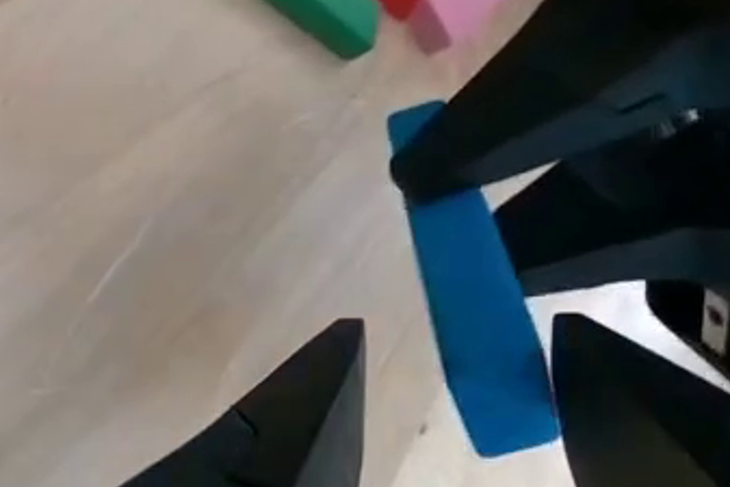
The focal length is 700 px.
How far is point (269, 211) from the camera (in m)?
0.23
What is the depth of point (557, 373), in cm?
10.0
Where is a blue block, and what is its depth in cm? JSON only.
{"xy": [479, 317], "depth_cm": 10.8}
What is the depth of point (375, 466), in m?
0.24
